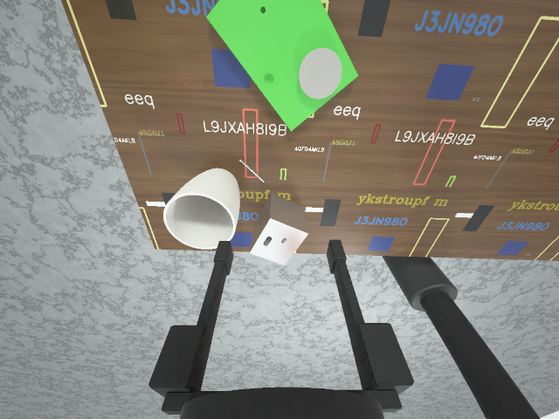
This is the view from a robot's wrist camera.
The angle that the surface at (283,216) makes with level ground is 90°.
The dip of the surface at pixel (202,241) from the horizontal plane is 89°.
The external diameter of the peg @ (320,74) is 43 mm.
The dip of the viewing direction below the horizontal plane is 57°.
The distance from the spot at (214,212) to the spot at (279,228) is 97 mm.
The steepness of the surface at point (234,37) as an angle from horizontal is 0°.
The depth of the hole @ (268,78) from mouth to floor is 4 mm.
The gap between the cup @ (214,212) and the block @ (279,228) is 34 mm.
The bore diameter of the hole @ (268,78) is 10 mm.
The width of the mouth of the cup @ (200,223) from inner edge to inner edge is 69 mm.
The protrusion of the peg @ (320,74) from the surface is 7 mm.
